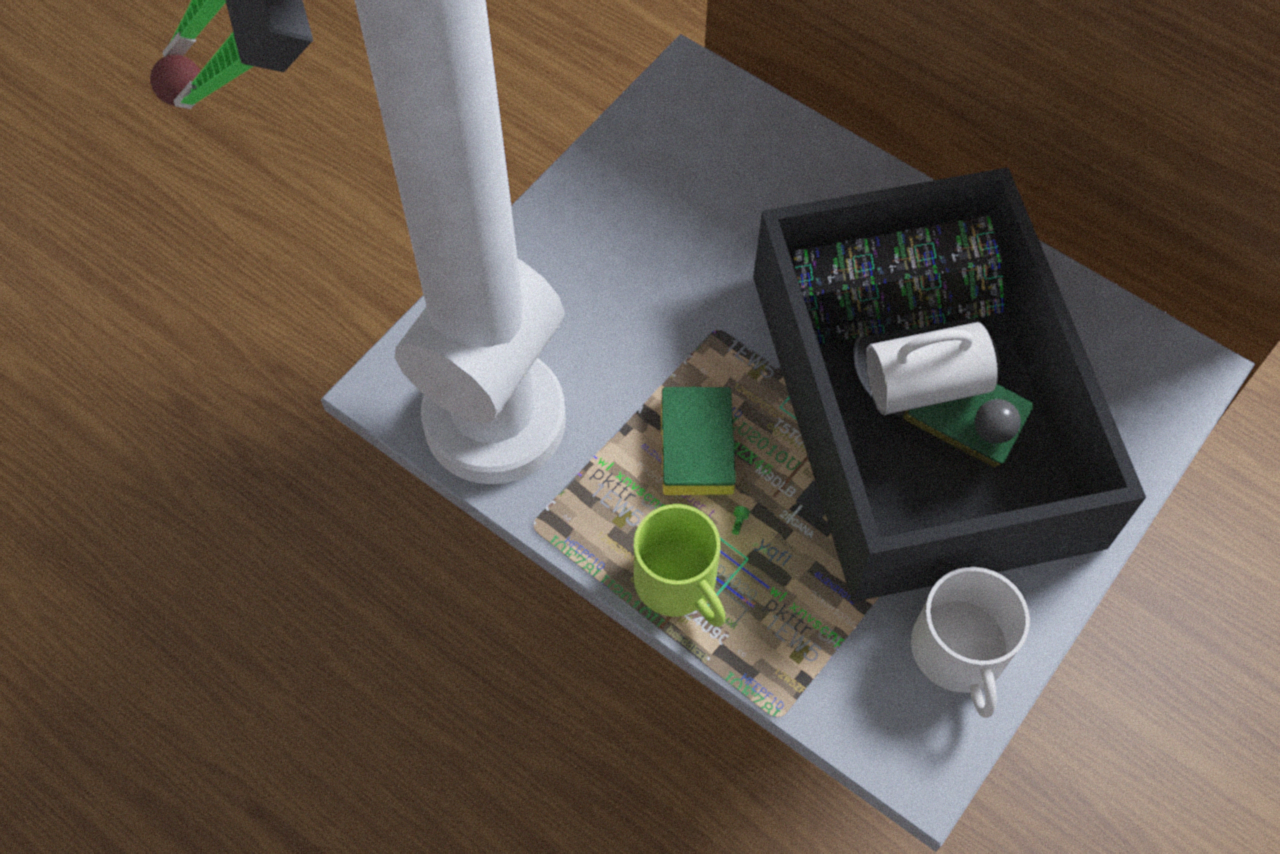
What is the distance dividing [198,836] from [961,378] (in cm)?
136.3

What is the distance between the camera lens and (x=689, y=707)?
221.7 cm

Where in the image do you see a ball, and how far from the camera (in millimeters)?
(172, 76), 1225 millimeters

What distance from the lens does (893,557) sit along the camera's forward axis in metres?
1.319

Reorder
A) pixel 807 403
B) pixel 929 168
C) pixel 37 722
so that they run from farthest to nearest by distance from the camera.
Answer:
pixel 37 722
pixel 929 168
pixel 807 403

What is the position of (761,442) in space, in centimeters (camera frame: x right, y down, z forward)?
(12.3, 1.6, 148.4)

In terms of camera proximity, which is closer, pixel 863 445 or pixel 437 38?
pixel 437 38

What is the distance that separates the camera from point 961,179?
1.490 meters

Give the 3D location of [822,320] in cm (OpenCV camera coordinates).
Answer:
(18.4, -10.7, 147.7)

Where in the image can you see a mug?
[971,631]

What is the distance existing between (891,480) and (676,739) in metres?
0.863

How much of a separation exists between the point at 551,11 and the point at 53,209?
1002 millimetres

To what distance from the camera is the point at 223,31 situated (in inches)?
111.53

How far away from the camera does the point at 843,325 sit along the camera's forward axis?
1.483 meters

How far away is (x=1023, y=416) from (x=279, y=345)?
1.473m

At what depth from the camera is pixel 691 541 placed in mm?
1419

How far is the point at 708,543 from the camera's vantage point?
1.388 metres

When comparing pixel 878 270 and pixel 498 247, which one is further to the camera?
pixel 878 270

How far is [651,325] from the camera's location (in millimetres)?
1550
